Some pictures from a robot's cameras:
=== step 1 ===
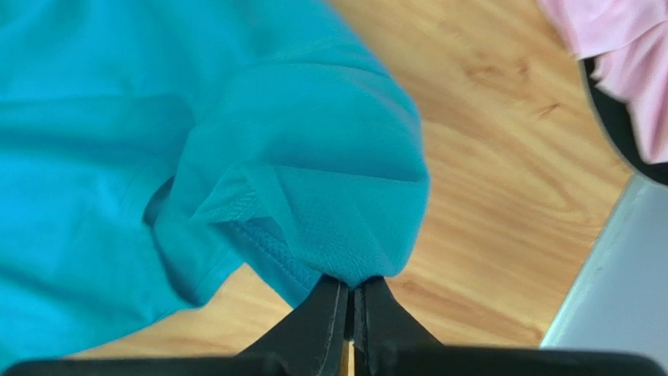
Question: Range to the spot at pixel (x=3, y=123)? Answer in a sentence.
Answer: I'd estimate 27.6 centimetres.

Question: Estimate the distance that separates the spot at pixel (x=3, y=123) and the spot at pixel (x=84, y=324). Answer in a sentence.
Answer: I get 13.1 centimetres.

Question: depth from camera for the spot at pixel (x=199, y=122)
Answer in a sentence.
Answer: That's 27.5 centimetres.

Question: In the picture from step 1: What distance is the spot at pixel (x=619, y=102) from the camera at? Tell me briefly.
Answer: About 36.0 centimetres from the camera.

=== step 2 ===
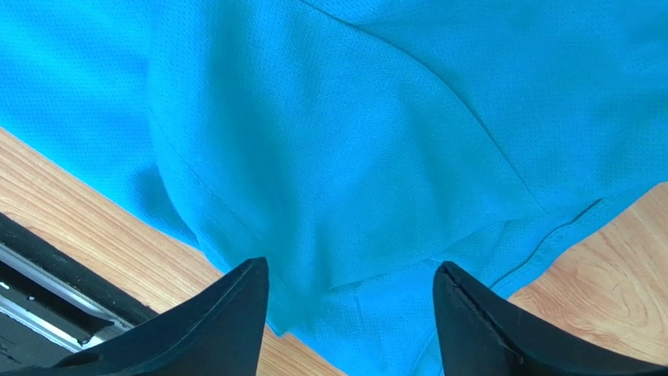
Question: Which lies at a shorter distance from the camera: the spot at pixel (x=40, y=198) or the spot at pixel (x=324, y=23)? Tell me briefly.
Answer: The spot at pixel (x=324, y=23), I think.

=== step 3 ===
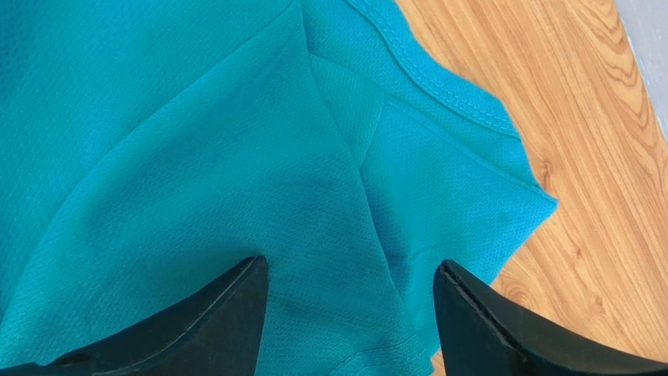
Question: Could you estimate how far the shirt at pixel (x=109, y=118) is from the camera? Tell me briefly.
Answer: Maybe 12.4 centimetres.

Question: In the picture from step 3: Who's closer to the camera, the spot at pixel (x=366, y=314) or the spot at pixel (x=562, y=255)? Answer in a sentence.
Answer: The spot at pixel (x=366, y=314) is in front.

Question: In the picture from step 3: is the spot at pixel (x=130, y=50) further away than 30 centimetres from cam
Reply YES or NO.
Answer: NO

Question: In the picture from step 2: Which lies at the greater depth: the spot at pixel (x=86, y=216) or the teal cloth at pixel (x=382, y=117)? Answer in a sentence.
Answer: The spot at pixel (x=86, y=216) is further.

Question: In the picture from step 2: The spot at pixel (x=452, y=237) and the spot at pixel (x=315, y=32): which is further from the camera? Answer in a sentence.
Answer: The more distant is the spot at pixel (x=452, y=237).

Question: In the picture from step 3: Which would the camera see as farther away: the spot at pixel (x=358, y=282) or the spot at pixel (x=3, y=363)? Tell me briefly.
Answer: The spot at pixel (x=358, y=282), by depth.

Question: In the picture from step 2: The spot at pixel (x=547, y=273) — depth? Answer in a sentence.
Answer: It's 22.5 centimetres away.

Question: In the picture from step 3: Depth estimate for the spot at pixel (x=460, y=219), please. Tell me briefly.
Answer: About 18.7 centimetres from the camera.

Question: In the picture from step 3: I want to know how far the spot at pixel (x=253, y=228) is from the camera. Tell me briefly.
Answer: About 14.9 centimetres.

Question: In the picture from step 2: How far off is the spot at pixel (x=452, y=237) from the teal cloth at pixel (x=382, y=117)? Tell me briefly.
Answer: Approximately 6.3 centimetres.

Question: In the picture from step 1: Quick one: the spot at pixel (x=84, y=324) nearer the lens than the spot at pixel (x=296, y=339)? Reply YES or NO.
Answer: NO

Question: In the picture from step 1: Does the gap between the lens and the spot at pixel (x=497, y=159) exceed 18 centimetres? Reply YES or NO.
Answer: YES

